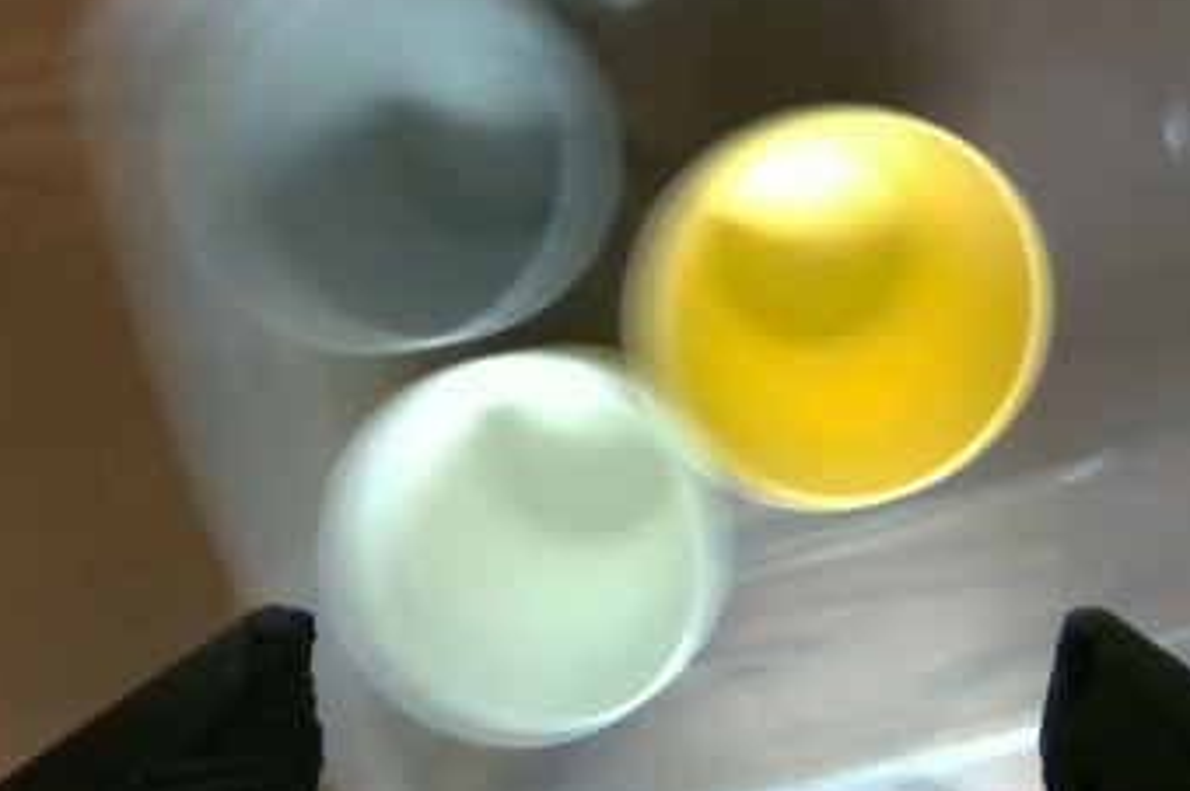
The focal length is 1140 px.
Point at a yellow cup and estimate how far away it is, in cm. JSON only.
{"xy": [838, 288], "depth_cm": 23.5}
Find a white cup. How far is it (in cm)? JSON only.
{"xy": [526, 530], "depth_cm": 23.1}
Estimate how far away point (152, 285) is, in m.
0.318
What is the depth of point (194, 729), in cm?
7.3
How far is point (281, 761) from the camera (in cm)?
8.9
